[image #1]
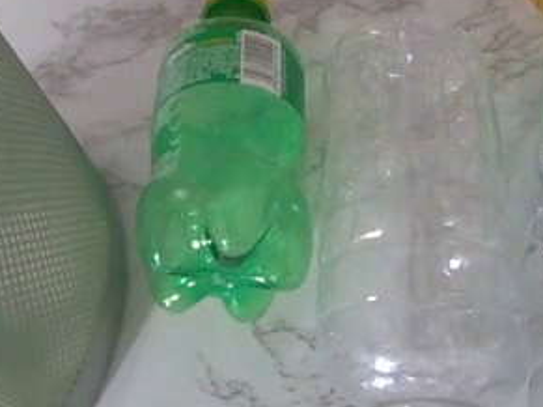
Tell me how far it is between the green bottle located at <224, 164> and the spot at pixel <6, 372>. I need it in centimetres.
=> Somewhere around 9.7 centimetres.
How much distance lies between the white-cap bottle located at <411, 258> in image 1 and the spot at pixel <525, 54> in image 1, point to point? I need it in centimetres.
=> Looks like 13.1 centimetres.
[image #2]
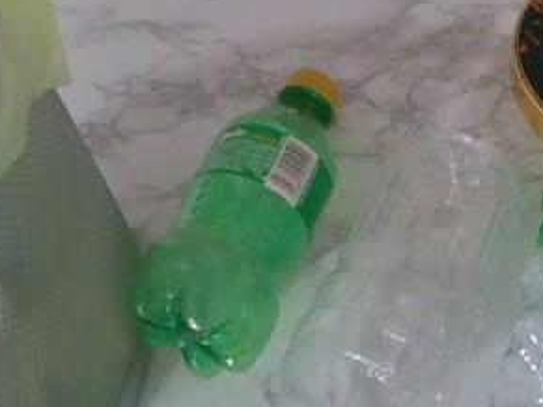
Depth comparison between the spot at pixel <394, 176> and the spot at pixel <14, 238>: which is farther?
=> That would be the spot at pixel <394, 176>.
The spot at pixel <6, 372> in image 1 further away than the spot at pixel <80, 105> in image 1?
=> No
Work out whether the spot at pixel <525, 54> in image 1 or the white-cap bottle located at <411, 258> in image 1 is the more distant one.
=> I think the spot at pixel <525, 54> in image 1.
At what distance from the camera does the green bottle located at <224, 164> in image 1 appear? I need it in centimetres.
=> The camera is 25.7 centimetres from the green bottle located at <224, 164> in image 1.
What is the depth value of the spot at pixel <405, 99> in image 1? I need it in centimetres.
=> It's about 25.5 centimetres away.
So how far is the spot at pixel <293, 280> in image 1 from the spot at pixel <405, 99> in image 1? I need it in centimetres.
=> Estimated: 7.3 centimetres.
